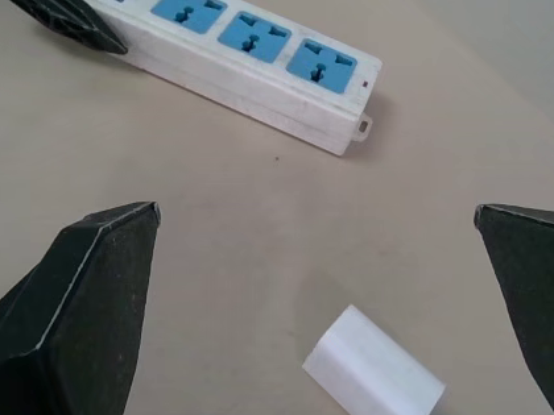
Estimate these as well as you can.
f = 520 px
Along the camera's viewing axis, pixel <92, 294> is 70 millimetres out.
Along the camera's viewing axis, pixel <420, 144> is 315 millimetres out.
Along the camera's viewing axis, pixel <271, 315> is 237 millimetres out.
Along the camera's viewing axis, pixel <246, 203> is 266 millimetres out.
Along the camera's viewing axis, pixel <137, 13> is 276 millimetres out.
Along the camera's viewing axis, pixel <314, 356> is 215 millimetres out.
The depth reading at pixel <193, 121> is 287 millimetres.
